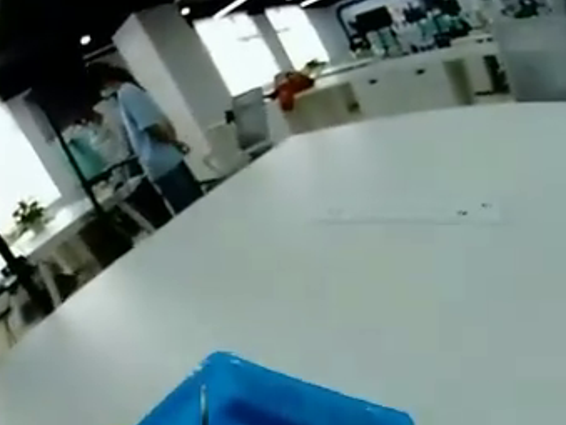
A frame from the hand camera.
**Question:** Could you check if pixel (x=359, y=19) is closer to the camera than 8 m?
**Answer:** yes

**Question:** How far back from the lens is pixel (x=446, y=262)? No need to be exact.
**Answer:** 0.3 m

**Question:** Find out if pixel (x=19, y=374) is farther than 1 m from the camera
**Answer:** no

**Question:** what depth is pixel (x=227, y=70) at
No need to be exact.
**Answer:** 4.8 m

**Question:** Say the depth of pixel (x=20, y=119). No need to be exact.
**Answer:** 3.2 m

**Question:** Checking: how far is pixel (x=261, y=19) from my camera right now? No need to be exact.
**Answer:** 5.4 m

